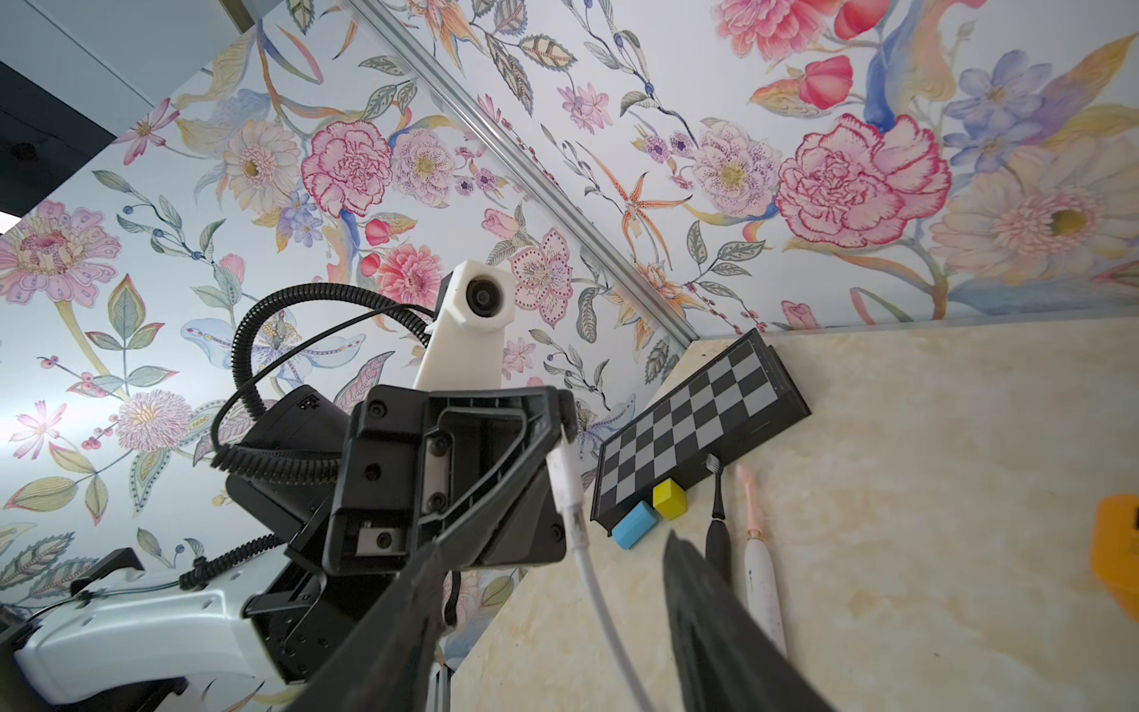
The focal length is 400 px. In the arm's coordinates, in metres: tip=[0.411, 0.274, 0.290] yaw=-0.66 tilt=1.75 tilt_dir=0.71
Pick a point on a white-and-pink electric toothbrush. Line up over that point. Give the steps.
White-and-pink electric toothbrush: pixel (762, 574)
Going straight down, the gripper lands: below the image
Error right in the image ≈ -0.010 m
Error up in the image ≈ 0.224 m
Image right, in the arm's axes = (cos(yaw), sin(yaw)) = (cos(-0.66), sin(-0.66)) = (0.790, -0.613)
Image up, in the arm's axes = (-sin(yaw), cos(yaw)) = (0.613, 0.790)
Move = error right * image right + error up * image up = -0.010 * (0.790, -0.613) + 0.224 * (0.613, 0.790) = (0.129, 0.183) m
New position = tip + move = (0.411, 0.274) + (0.129, 0.183) = (0.540, 0.457) m
Length of the move = sqrt(0.129^2 + 0.183^2) = 0.224 m
Lined up to begin with (within 0.02 m)? 0.224 >= 0.02, so no
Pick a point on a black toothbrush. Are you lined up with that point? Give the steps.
Black toothbrush: pixel (718, 537)
Going straight down, the gripper lands: below the image
Error right in the image ≈ -0.024 m
Error up in the image ≈ 0.274 m
Image right, in the arm's axes = (cos(yaw), sin(yaw)) = (cos(-0.66), sin(-0.66)) = (0.790, -0.613)
Image up, in the arm's axes = (-sin(yaw), cos(yaw)) = (0.613, 0.790)
Move = error right * image right + error up * image up = -0.024 * (0.790, -0.613) + 0.274 * (0.613, 0.790) = (0.149, 0.231) m
New position = tip + move = (0.411, 0.274) + (0.149, 0.231) = (0.560, 0.505) m
Length of the move = sqrt(0.149^2 + 0.231^2) = 0.275 m
Lined up (within 0.02 m)? 0.275 >= 0.02, so no
